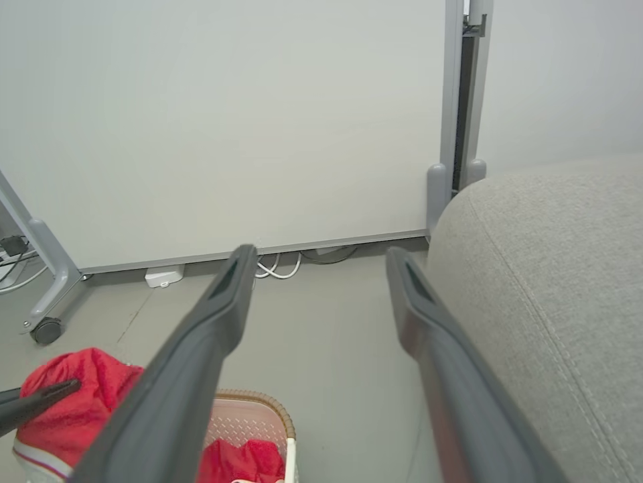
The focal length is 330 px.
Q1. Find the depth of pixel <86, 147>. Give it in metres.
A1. 0.674 metres.

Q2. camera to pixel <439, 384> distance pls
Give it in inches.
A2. 2.6 inches.

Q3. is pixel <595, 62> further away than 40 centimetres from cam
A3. Yep.

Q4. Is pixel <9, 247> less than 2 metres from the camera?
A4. Yep.

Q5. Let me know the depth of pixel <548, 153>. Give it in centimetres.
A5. 66.4 centimetres.

